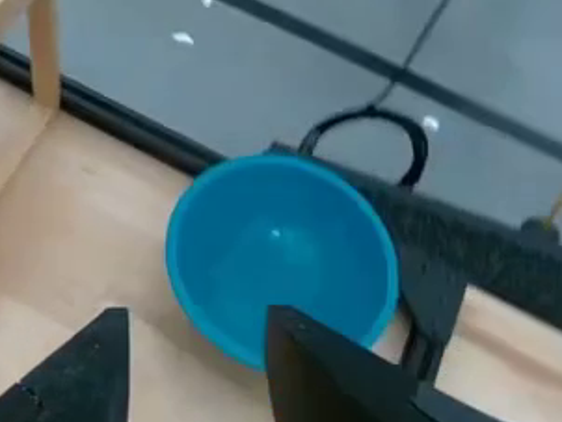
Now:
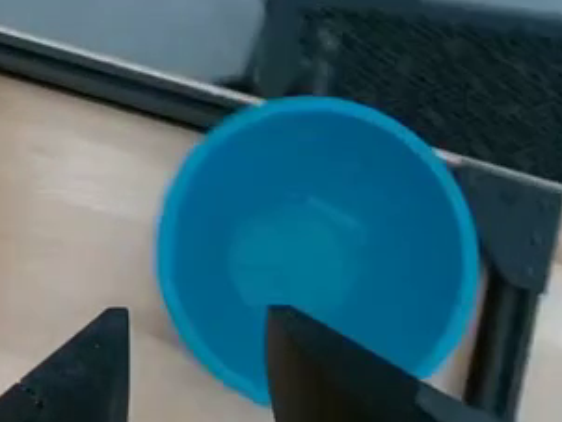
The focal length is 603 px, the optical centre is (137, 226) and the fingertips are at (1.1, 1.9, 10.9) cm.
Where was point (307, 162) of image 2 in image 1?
[279, 208]
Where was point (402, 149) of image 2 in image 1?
[350, 203]
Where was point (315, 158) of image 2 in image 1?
[285, 205]
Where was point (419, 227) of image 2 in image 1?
[357, 263]
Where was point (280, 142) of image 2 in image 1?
[262, 184]
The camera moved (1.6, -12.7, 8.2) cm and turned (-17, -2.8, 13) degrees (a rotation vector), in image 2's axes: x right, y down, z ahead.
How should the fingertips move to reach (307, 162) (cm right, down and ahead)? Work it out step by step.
Match in image 1: (279, 208)
Lens distortion: small
Corrected for the turn = (279, 208) rotated by (17, 2.8, -13) degrees = (291, -17)
Shift in y = -17 - 162 = -179 px
Pixels from centre = -17 - 226 = -243 px
Depth = (focal length * move down - pixels from centre * move ahead) / shift = (603 * (-12.7) - (-243) * 8.2) / (-179) = (-7658.1 - (-1992.6)) / (-179) = -5665.5 / (-179) = 31.7 cm
Right of the camera = (x - centre x) * depth / focal length = (307 - 137) * 31.7 / 603 = 8.9 cm
Down from the camera = (y - centre y) * depth / focal length = (162 - 226) * 31.7 / 603 = -3.4 cm
Offset = (right, down, depth) - fingertips = (8.9, -3.4, 31.7) - (1.1, 1.9, 10.9) = (7.8, -5.3, 20.8) cm
If I closed now, would that point be between the fingertips? no
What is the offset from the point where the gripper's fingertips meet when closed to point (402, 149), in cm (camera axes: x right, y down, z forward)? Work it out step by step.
Match in image 1: (350, 203)
Lens distortion: small
Corrected for the turn = (350, 203) rotated by (17, 2.8, -13) degrees = (367, -42)
Shift in y = -42 - 149 = -191 px
Pixels from centre = -42 - 226 = -268 px
Depth = (focal length * move down - pixels from centre * move ahead) / shift = (603 * (-12.7) - (-268) * 8.2) / (-191) = (-7658.1 - (-2197.6)) / (-191) = -5460.5 / (-191) = 28.6 cm
Right of the camera = (x - centre x) * depth / focal length = (402 - 137) * 28.6 / 603 = 12.6 cm
Down from the camera = (y - centre y) * depth / focal length = (149 - 226) * 28.6 / 603 = -3.7 cm
Offset = (right, down, depth) - fingertips = (12.6, -3.7, 28.6) - (1.1, 1.9, 10.9) = (11.5, -5.6, 17.7) cm
If I closed now, would that point be between the fingertips? no
